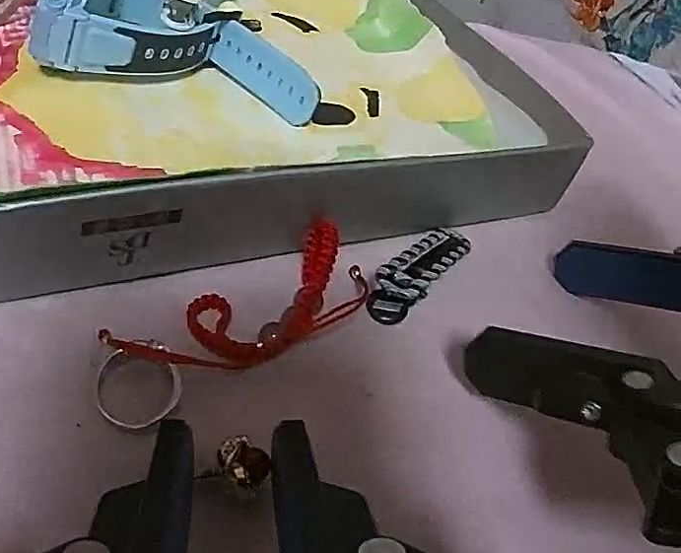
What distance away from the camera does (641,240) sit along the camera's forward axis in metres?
0.26

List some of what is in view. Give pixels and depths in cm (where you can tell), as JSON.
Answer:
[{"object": "small red-gold charm", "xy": [242, 460], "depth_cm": 12.1}, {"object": "silver ring", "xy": [139, 389]}]

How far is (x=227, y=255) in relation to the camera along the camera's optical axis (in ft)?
0.52

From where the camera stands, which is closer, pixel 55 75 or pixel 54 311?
pixel 54 311

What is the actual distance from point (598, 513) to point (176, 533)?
0.12 m

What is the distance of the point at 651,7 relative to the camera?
804mm

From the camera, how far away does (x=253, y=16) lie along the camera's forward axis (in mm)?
284

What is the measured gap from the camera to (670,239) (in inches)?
10.78

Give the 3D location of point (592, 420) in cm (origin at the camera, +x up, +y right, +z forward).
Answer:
(-3.2, 5.8, 12.7)

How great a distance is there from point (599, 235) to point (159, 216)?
0.19 meters

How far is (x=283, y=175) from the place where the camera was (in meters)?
0.14

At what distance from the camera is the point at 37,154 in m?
0.17

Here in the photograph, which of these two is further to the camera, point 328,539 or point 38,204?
point 38,204

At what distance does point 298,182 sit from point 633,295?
0.13 meters

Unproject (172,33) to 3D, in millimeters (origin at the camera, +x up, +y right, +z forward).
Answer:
(86, -56, 195)

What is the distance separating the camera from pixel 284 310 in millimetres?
161

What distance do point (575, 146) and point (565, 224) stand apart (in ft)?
0.13

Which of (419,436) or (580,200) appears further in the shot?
(580,200)
